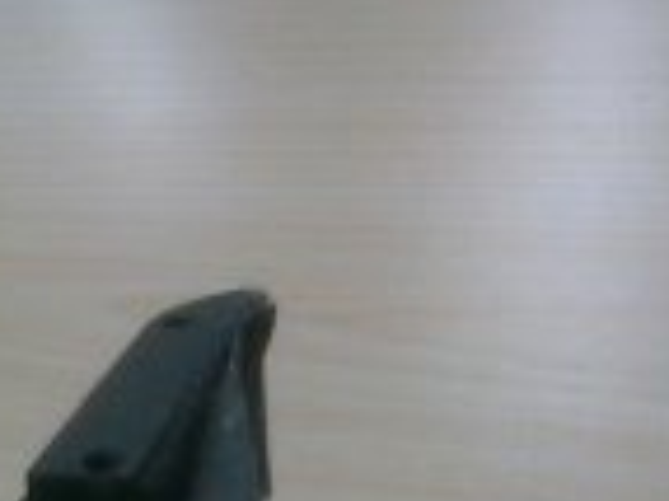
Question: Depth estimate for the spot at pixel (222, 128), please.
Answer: 0.337 m

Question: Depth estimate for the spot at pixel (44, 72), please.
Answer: 0.408 m

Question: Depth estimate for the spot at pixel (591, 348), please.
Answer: 0.212 m

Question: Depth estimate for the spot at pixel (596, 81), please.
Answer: 0.321 m

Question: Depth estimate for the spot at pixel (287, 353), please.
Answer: 0.230 m

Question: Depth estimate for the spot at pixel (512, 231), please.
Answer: 0.256 m

